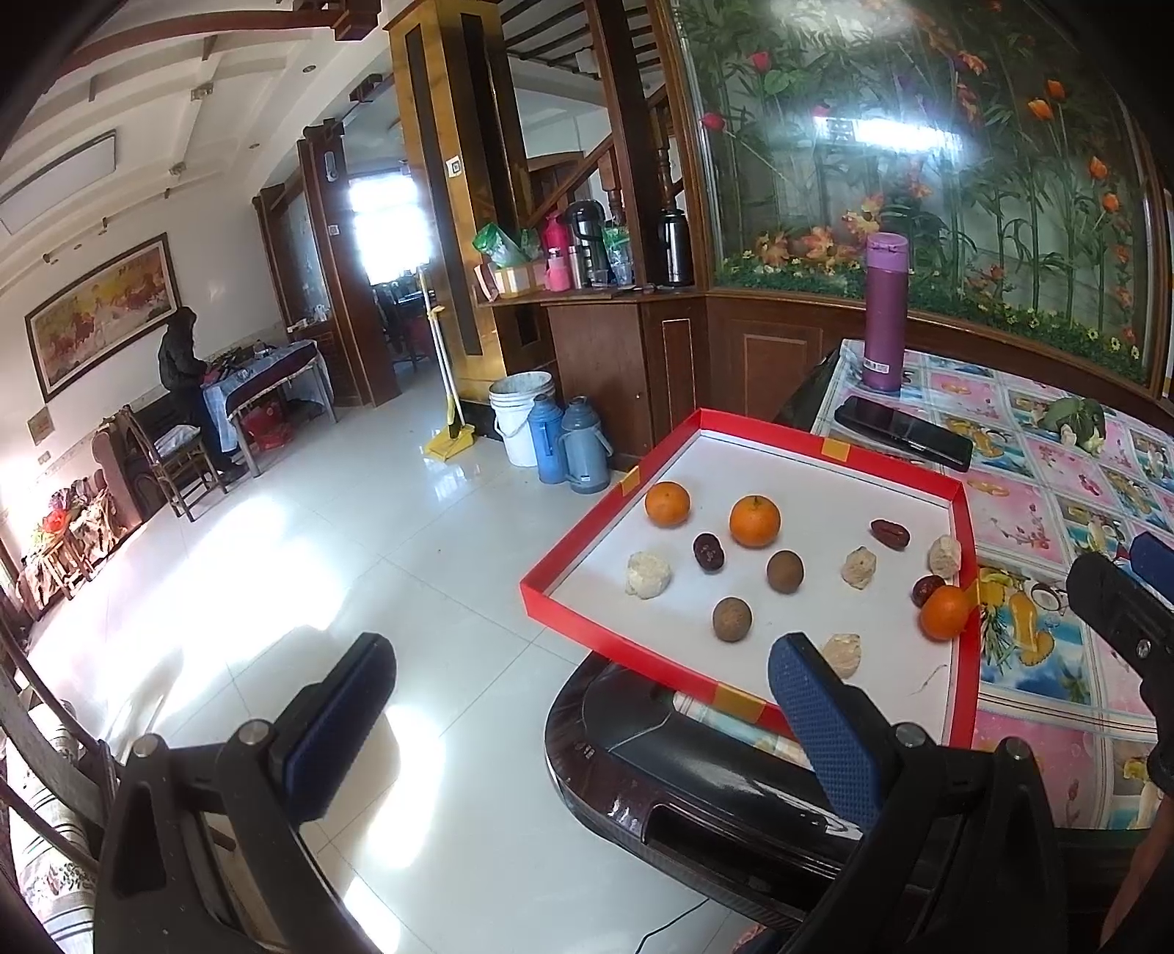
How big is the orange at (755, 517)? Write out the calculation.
True size ≈ 3.5 cm
Opposite edges: (755, 494), (755, 547)
Apparent size = 547 − 494 = 53 px
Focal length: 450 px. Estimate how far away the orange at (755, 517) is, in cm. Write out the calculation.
Depth = focal length × true size ÷ apparent size = 450 × 3.5 ÷ 53 = 29.7 cm
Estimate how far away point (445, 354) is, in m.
2.23
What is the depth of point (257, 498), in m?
2.39
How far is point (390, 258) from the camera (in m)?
3.60
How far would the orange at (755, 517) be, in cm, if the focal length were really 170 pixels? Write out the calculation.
Depth = focal length × true size ÷ apparent size = 170 × 3.5 ÷ 53 = 11.2 cm
